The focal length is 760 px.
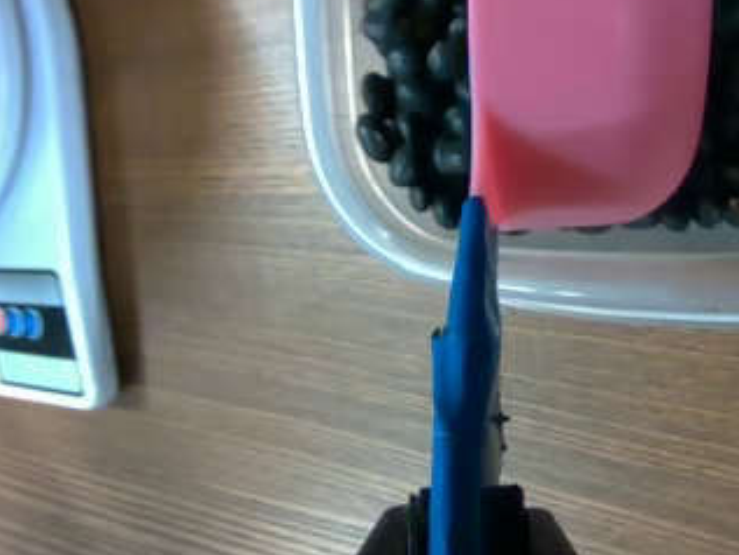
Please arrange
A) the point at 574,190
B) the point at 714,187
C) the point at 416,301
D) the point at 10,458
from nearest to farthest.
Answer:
the point at 574,190 → the point at 714,187 → the point at 416,301 → the point at 10,458

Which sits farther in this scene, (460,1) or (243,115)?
(243,115)

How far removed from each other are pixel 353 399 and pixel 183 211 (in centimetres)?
10.5

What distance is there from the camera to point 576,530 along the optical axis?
22.5 cm

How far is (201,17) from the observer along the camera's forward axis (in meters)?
0.29

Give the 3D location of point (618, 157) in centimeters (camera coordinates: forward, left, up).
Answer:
(12.0, -4.1, 2.0)

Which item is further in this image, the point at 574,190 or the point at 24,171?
the point at 24,171

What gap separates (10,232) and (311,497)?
17.0cm

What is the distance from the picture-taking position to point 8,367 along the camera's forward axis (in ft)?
1.21

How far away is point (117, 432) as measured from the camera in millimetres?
355

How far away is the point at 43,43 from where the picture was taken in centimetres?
31.3

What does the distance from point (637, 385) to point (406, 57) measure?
115 millimetres

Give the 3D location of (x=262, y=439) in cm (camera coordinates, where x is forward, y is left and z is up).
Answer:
(30.1, 4.0, -6.3)

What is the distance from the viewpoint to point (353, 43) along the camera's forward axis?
0.557ft

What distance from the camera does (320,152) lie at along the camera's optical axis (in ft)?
0.55

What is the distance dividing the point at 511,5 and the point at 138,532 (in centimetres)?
31.3

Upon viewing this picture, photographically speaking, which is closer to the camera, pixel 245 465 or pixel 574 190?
pixel 574 190

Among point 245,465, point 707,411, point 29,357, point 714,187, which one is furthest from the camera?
point 29,357

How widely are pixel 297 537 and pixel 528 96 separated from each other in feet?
0.74

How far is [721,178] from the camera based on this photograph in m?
0.15

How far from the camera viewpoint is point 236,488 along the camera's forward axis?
1.030 feet

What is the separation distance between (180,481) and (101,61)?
0.18 metres

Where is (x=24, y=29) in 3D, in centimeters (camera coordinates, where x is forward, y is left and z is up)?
(31.4, 13.3, 9.7)
